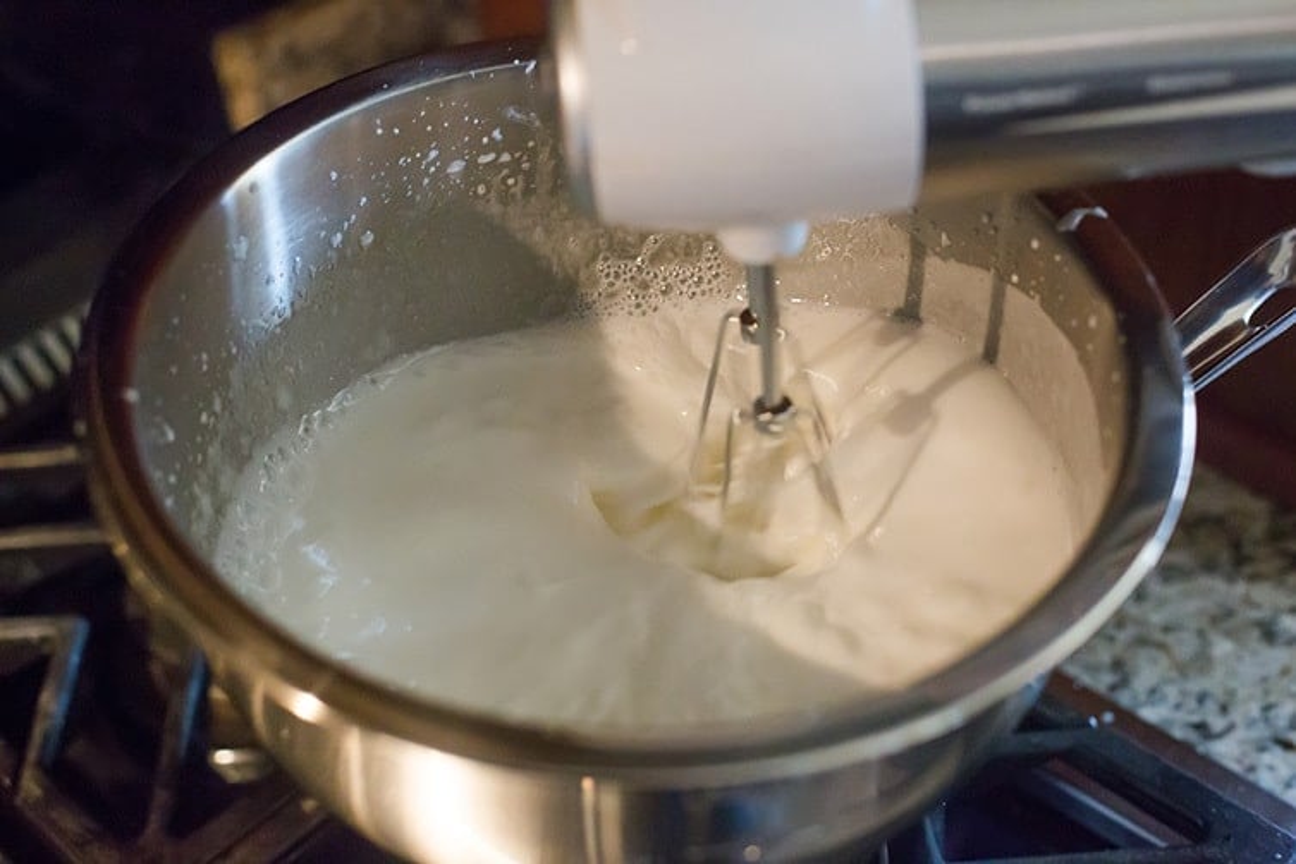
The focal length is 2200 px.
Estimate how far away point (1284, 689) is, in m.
0.620
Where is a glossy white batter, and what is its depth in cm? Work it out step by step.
Location: (604, 535)
Edges: (226, 541), (1064, 514)
Apparent span = √((1064 − 226)² + (541 − 514)²) = 838 px
True span ≈ 22.4 cm
Distance from the camera = focal length × true span / apparent span = 2200 × 22.4 / 838 = 58.8 cm
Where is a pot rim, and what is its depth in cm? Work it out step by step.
Location: (609, 754)
Edges: (85, 445), (1142, 574)
Apparent span = √((1142 − 85)² + (574 − 445)²) = 1065 px
True span ≈ 22.6 cm
Distance from the camera = focal length × true span / apparent span = 2200 × 22.6 / 1065 = 46.7 cm
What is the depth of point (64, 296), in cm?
74.8
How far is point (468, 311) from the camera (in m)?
0.657
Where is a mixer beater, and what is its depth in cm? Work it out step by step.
Location: (764, 426)
Edges: (753, 265), (770, 571)
Apparent span = √((770 − 753)² + (571 − 265)²) = 306 px
True span ≈ 8.5 cm
Distance from the camera = focal length × true span / apparent span = 2200 × 8.5 / 306 = 61.1 cm
